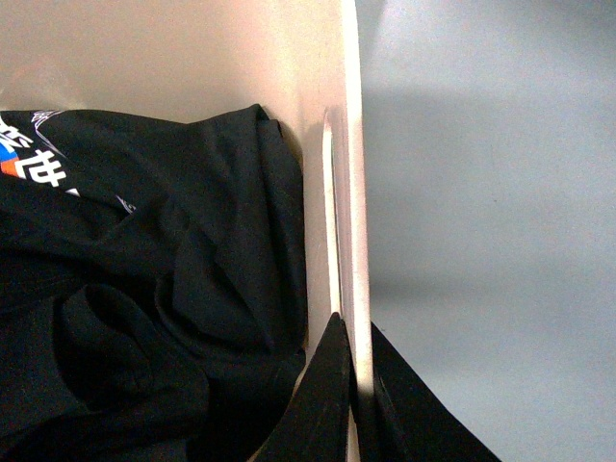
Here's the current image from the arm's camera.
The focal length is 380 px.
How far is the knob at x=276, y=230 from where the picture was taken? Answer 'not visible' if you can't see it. not visible
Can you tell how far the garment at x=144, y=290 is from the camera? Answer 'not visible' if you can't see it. Approx. 0.253 m.
